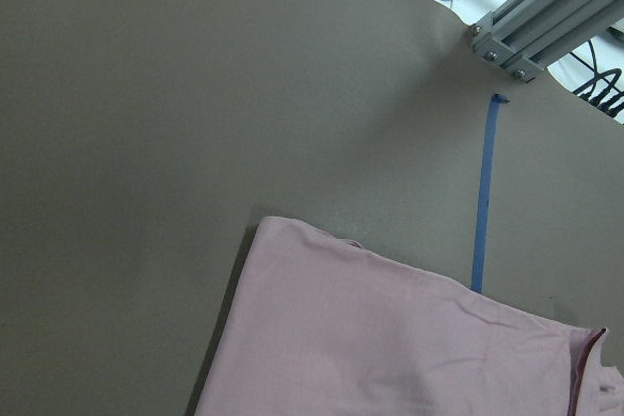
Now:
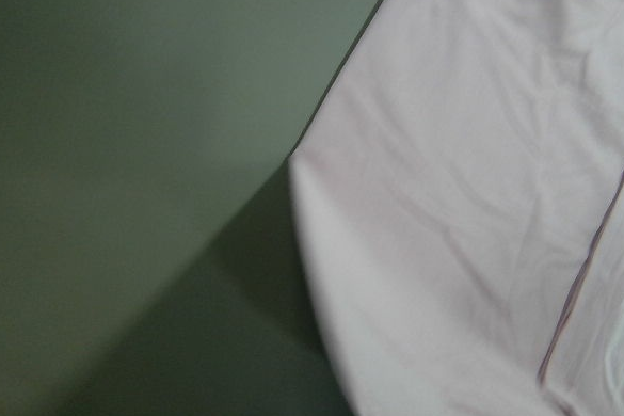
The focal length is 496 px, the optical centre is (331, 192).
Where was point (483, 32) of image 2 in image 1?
[326, 409]
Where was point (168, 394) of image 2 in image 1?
out of view
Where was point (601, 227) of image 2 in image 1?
out of view
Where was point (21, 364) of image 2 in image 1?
out of view
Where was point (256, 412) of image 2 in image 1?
out of view
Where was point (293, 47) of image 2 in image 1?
out of view
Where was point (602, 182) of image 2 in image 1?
out of view
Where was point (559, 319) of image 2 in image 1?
out of view
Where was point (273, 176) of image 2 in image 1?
out of view
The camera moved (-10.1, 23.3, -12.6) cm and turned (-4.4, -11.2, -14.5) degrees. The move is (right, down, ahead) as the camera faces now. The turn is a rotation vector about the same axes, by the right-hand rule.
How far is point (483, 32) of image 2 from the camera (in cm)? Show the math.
Same point in image 1: (326, 409)
Lens distortion: small
Without the rotation = (326, 409) rotated by (4.4, 11.2, 14.5) degrees = (373, 371)
Shift in y = 371 - 32 = 339 px
Pixels from centre = 371 - 192 = 179 px
Depth = (focal length * move down - pixels from centre * move ahead) / shift = (496 * 23.3 - 179 * (-12.6)) / 339 = (11556.8 - (-2255.4)) / 339 = 13812.2 / 339 = 40.7 cm
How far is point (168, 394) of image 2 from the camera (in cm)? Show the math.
Same point in image 1: out of view, so can't triangulate
Depth ~ 29.1 cm
